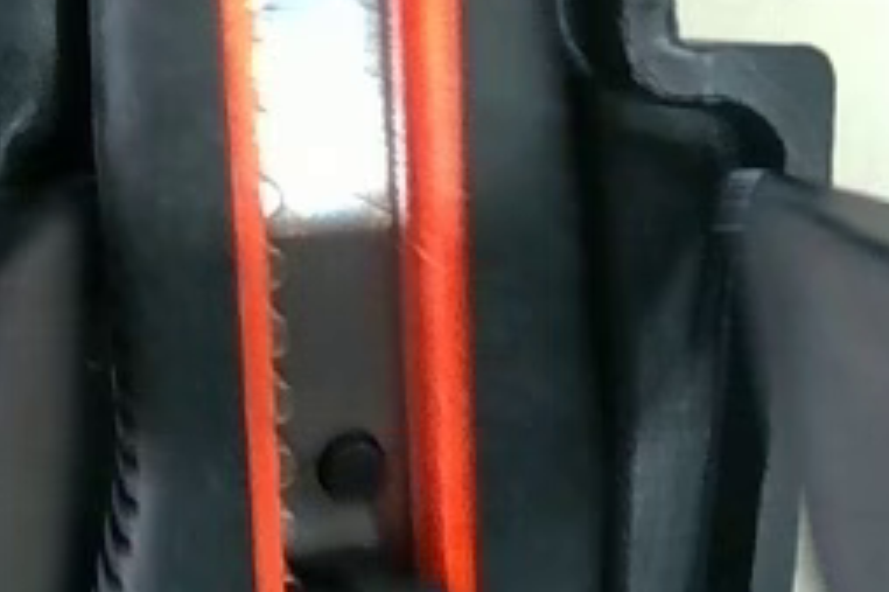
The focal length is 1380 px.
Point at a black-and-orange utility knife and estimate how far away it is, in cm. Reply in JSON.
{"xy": [358, 481], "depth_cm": 10.1}
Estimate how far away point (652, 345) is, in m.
0.10
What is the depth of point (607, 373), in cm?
10.2
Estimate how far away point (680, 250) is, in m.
0.10
